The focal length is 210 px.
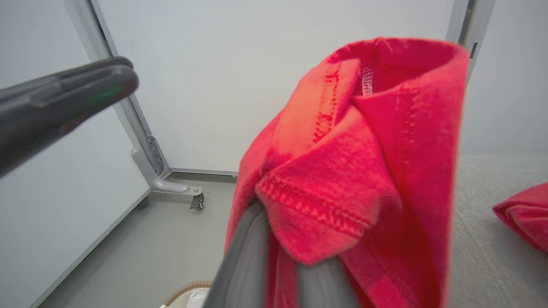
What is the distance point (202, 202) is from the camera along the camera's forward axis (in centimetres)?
74.4

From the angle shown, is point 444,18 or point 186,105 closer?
point 444,18

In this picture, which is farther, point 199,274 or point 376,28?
point 199,274

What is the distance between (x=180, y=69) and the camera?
62.2 cm

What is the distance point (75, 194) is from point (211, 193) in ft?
1.324

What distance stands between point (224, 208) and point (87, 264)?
1.428ft

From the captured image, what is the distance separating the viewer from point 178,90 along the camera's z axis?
26.12 inches

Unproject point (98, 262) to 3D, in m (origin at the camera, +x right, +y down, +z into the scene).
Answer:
(-0.525, 0.329, 0.604)

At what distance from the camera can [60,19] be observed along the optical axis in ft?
1.643

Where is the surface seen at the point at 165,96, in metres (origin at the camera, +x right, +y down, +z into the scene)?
(-0.357, -0.186, 0.684)

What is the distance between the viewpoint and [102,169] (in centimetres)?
58.7

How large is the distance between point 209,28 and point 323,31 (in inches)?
11.43

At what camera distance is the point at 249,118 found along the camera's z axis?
0.664 metres

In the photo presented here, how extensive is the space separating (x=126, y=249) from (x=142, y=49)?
2.008 ft

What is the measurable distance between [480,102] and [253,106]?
0.592 m

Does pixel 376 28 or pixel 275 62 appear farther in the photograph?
pixel 275 62

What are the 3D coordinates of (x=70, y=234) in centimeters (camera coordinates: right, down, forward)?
(-52.1, 21.1, 51.3)

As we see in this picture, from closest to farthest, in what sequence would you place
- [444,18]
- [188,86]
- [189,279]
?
[444,18], [189,279], [188,86]

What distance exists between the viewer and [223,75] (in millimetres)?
607

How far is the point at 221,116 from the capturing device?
682mm

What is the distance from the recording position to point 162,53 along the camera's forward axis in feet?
1.988

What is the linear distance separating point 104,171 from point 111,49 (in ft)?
1.211

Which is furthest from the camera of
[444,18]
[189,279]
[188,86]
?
[188,86]
